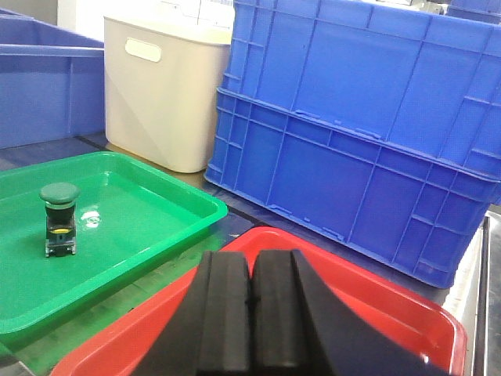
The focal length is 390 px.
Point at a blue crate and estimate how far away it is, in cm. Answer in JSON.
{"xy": [409, 211], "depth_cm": 50.7}
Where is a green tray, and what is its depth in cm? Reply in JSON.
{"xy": [136, 211], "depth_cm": 54.1}
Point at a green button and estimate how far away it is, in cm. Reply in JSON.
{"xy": [58, 193], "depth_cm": 40.5}
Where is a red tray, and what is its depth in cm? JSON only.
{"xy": [416, 323], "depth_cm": 42.1}
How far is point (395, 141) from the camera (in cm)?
49.8
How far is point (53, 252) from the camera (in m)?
0.42
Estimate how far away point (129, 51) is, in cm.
65.4
